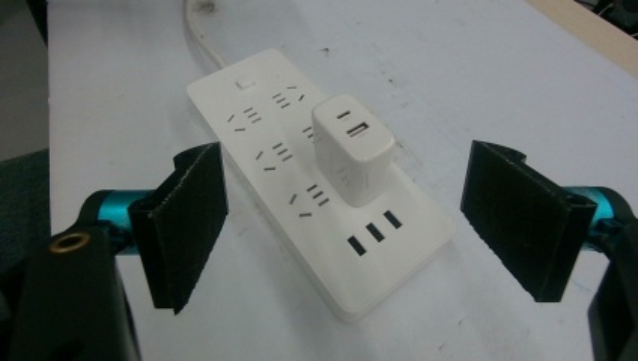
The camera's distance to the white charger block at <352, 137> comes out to 167 millimetres.
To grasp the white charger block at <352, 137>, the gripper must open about 62 millimetres.
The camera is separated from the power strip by 186 millimetres.
